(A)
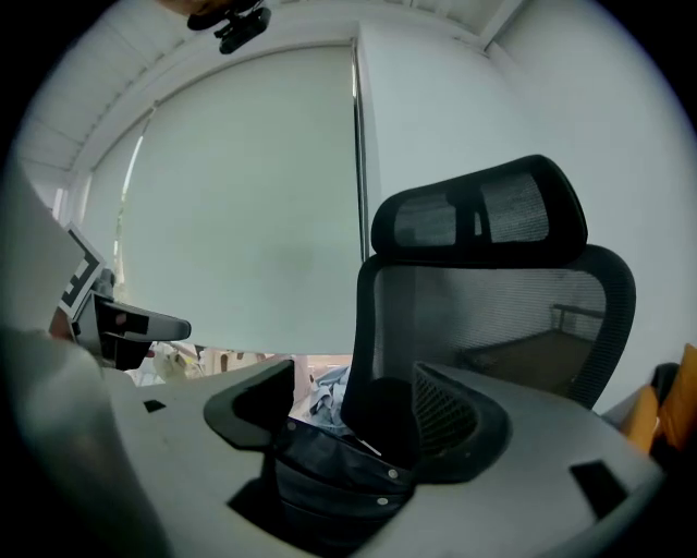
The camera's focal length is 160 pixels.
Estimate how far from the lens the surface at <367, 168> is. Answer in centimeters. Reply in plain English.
The surface at <367, 168> lies at roughly 60.7 cm from the camera.
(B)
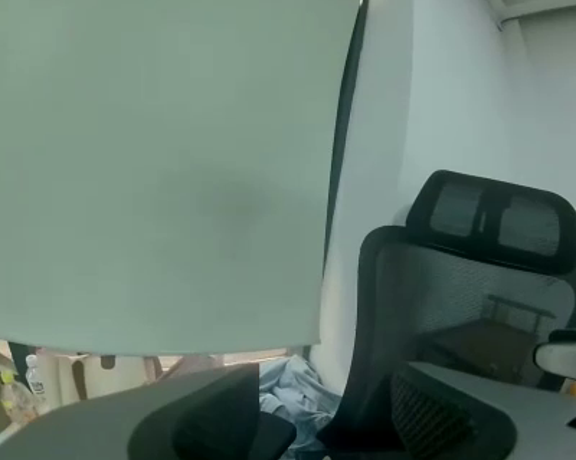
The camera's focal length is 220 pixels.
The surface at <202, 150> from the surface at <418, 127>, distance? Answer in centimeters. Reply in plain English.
Measured point to point, the surface at <202, 150> and the surface at <418, 127> are 52.6 cm apart.
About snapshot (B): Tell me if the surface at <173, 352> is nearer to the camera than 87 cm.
yes
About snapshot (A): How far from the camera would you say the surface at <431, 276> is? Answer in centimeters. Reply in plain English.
In camera coordinates, the surface at <431, 276> has a depth of 32.2 cm.
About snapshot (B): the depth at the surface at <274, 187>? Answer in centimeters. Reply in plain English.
Along the camera's viewing axis, the surface at <274, 187> is 58.5 cm out.
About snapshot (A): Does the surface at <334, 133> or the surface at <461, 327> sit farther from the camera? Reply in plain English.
Out of the surface at <334, 133> and the surface at <461, 327>, the one further from the camera is the surface at <334, 133>.
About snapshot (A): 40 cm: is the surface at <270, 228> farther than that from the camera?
yes
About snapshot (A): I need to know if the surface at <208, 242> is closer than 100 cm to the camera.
yes
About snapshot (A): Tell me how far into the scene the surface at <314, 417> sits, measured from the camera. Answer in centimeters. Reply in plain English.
From the lens, the surface at <314, 417> is about 52.3 cm away.
